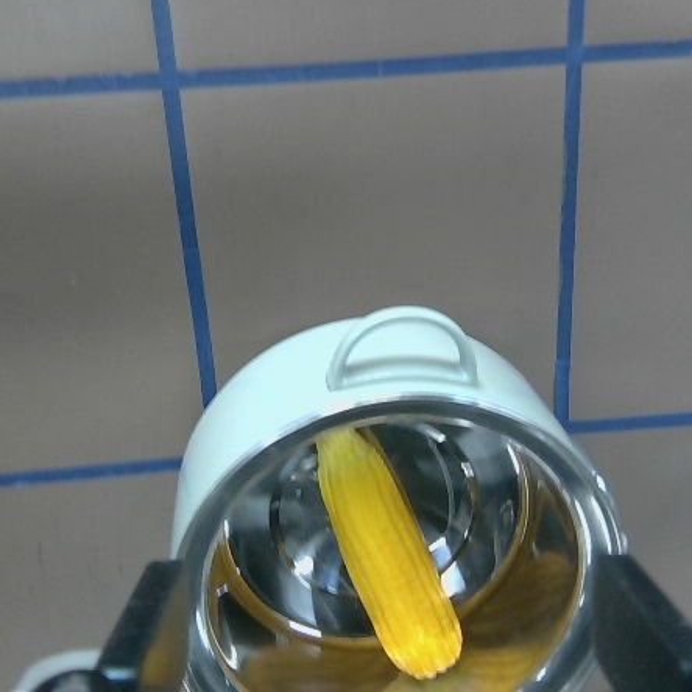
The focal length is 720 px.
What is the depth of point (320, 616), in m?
0.460
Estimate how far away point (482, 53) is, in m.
0.421
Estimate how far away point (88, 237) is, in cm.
43.3
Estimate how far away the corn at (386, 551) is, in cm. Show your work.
Physical span ≈ 4.6 cm
Opposite edges: (347, 568), (421, 537)
Span in the image = √((421 − 347)² + (568 − 537)²) = 80 px
Depth = focal length × physical span ÷ span in the image = 720 × 4.6 ÷ 80 = 41.4 cm
